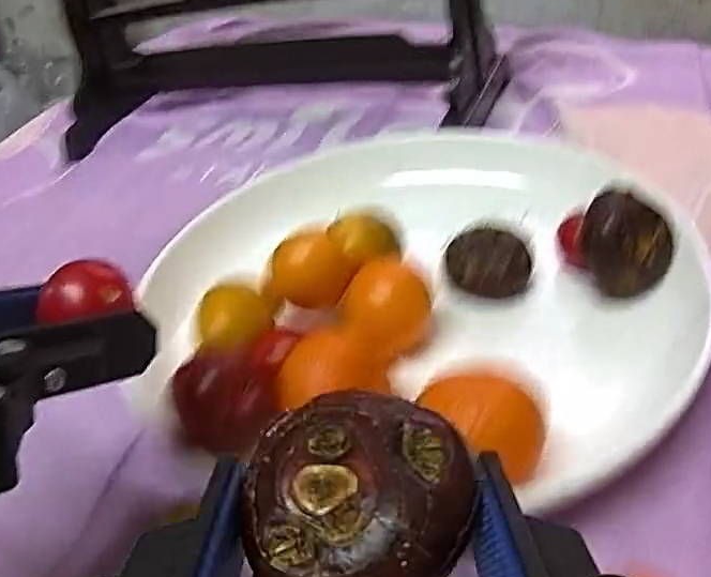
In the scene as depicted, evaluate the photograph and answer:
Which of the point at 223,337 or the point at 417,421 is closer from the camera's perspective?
the point at 417,421

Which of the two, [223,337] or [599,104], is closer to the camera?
[223,337]

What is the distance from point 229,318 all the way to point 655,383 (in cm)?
16.8

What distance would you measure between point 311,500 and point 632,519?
14.7cm

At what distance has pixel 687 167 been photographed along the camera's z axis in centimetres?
32.9

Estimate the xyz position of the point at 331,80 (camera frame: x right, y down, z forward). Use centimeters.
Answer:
(-1.8, -15.5, 47.6)

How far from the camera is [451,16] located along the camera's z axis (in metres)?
0.397

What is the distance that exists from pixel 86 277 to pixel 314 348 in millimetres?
85

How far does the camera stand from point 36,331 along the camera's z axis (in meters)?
0.141

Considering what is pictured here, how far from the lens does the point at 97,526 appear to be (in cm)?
23.2

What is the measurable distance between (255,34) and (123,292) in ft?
1.691

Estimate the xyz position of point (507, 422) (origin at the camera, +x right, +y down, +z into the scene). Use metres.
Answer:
(0.046, 0.041, 0.194)

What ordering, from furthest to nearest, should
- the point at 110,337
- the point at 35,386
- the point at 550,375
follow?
1. the point at 550,375
2. the point at 110,337
3. the point at 35,386

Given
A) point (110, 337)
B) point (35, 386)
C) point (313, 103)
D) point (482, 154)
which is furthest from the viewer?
point (313, 103)

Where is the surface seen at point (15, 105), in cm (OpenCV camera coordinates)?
(-64.0, -34.7, 109.1)

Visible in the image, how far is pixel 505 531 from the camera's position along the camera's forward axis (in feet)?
0.299

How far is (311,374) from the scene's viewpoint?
220mm

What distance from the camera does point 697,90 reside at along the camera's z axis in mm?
392

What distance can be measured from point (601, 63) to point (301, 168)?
0.850 feet

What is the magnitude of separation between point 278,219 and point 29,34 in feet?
4.654

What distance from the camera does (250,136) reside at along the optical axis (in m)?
0.471

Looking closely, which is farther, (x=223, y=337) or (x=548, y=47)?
(x=548, y=47)

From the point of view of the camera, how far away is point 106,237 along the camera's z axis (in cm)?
39.9
